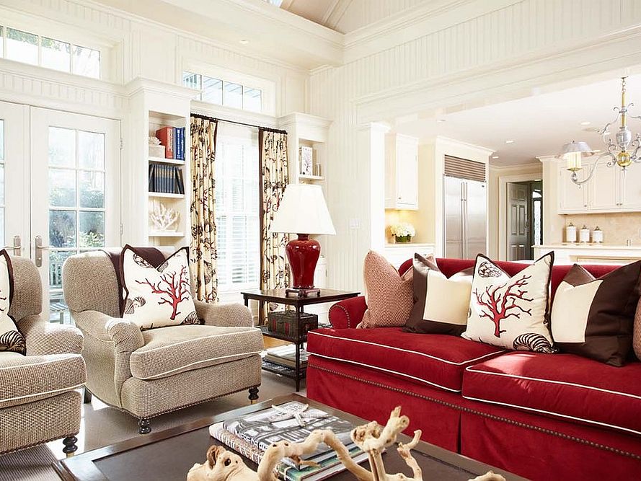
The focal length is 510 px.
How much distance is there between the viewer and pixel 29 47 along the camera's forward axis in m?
4.09

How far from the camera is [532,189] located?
11273 millimetres

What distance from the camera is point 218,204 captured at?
17.2ft

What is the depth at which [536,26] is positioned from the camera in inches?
159

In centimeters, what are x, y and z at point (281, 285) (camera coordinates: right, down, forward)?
(-42, 49, 558)

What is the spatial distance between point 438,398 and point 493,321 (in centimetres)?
49

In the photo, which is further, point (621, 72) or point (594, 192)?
point (594, 192)

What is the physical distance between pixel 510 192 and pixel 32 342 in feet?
32.4

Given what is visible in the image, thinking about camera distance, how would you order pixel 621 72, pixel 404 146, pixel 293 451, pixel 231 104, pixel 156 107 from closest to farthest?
pixel 293 451, pixel 621 72, pixel 156 107, pixel 231 104, pixel 404 146

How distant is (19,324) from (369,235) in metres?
3.54

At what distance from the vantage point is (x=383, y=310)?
3.07m

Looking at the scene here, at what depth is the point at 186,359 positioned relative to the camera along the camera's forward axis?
2673 mm

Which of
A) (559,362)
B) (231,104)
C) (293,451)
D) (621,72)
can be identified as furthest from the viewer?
(231,104)

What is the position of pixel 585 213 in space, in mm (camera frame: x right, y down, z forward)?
(4516, -467, 8818)

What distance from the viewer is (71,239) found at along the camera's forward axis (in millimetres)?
4224

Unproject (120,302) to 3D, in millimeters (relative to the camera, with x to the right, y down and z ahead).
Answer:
(-1248, 386, 3181)

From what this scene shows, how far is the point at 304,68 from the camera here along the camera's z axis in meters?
5.92

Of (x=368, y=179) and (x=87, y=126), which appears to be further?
(x=368, y=179)

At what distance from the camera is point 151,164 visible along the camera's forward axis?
4.54 meters

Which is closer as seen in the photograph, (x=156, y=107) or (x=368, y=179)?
(x=156, y=107)

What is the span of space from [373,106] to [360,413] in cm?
347

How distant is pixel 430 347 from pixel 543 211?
766cm

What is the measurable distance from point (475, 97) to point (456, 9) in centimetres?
80
